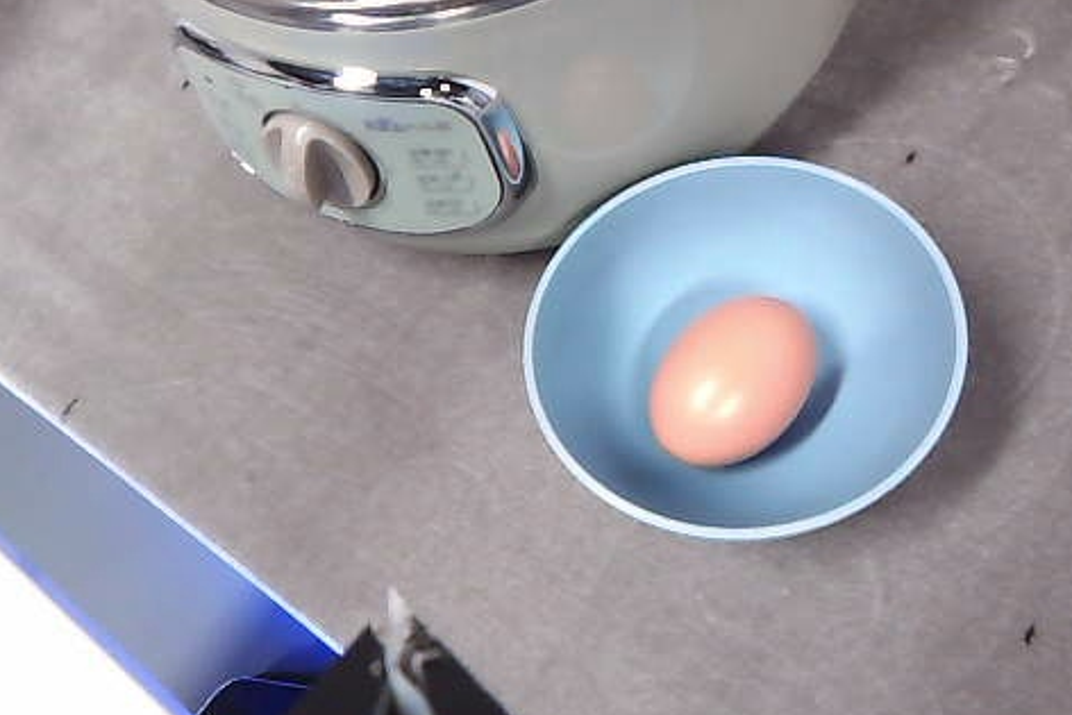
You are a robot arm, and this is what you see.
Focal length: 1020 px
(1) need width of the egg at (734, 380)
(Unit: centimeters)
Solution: About 5.7 centimeters, judging by the image.
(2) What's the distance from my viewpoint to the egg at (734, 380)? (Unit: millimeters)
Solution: I'd estimate 311 millimeters.
